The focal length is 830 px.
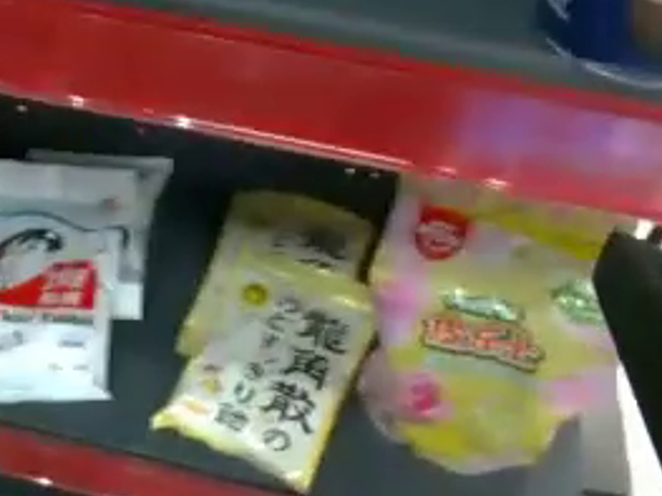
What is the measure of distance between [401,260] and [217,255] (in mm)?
206

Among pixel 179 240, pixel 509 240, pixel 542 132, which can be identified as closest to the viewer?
pixel 542 132

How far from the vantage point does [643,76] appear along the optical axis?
0.287 metres

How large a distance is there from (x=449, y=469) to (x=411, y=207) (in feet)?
0.691

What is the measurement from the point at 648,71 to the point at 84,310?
18.76 inches

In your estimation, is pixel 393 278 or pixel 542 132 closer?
pixel 542 132

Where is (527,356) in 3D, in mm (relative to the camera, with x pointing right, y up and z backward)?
(122, -70, -557)

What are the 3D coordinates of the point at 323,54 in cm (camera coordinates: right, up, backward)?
(-0.4, 6.6, -29.2)

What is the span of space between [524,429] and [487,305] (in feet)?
0.356

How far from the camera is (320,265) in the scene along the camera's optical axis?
2.336ft

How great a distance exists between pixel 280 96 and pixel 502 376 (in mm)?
333

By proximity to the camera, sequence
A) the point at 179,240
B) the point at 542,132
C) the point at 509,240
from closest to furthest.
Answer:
the point at 542,132, the point at 509,240, the point at 179,240

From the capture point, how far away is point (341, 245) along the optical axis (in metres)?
0.734

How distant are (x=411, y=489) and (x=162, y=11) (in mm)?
439

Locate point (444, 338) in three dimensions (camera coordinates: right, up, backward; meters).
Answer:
(0.072, -0.061, -0.573)

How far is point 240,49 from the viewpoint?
292 mm

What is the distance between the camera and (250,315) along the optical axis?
0.668m

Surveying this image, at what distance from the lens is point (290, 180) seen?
758mm

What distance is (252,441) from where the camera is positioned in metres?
0.612

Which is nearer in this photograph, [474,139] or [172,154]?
[474,139]

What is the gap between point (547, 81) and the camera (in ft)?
0.955

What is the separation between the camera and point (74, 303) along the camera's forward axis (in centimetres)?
64.6

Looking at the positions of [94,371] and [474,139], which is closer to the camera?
[474,139]
